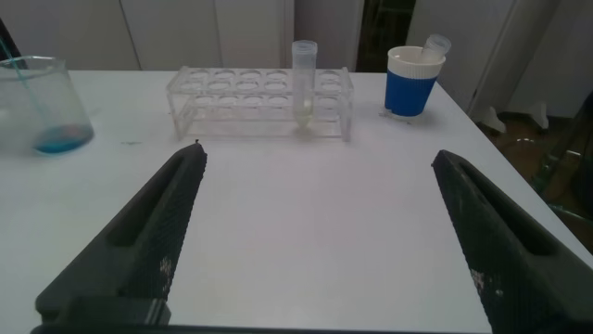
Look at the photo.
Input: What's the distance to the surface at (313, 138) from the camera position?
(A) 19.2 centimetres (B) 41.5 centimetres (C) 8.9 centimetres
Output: B
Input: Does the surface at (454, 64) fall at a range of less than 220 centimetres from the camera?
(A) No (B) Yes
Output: B
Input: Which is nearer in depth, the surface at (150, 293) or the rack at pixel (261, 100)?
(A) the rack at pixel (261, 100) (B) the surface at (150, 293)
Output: B
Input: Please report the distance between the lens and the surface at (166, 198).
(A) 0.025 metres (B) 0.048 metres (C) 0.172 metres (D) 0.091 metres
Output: D
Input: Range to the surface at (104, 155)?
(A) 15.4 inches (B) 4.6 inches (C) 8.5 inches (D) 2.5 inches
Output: A
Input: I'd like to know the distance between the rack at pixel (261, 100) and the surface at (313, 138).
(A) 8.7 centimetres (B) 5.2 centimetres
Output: A
